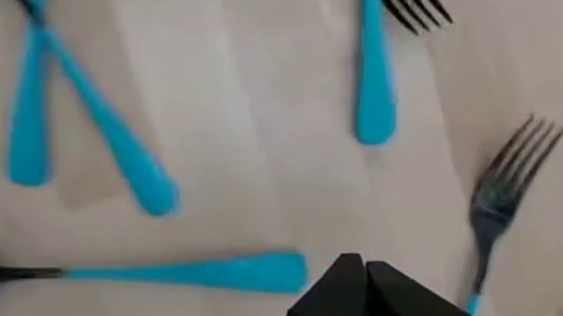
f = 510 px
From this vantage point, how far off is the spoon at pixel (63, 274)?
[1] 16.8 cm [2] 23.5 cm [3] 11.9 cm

2

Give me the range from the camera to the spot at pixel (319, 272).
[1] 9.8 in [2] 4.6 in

1

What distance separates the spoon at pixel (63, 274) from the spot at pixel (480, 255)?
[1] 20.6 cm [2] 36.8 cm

1

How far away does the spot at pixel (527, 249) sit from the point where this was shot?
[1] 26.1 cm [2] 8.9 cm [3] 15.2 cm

1

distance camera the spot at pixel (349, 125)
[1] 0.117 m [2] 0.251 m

2

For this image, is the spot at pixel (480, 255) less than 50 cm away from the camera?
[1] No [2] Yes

2

